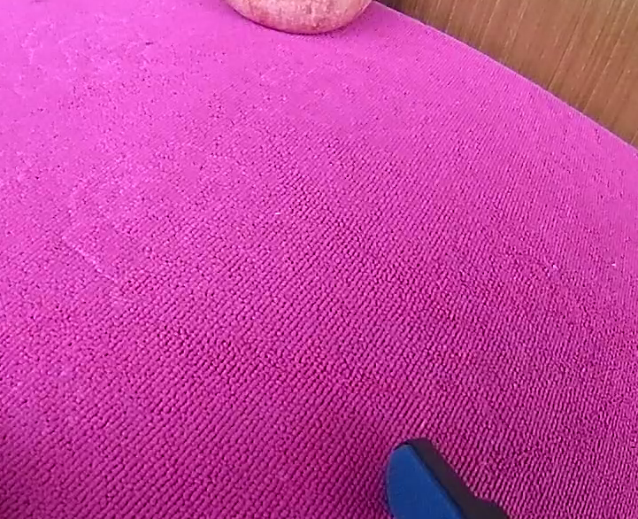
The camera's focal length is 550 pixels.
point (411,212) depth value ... 172 mm
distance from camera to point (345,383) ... 130 mm
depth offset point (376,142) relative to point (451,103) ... -30 mm
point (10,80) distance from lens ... 175 mm
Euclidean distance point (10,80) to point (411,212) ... 154 mm
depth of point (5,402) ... 104 mm
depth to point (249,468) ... 111 mm
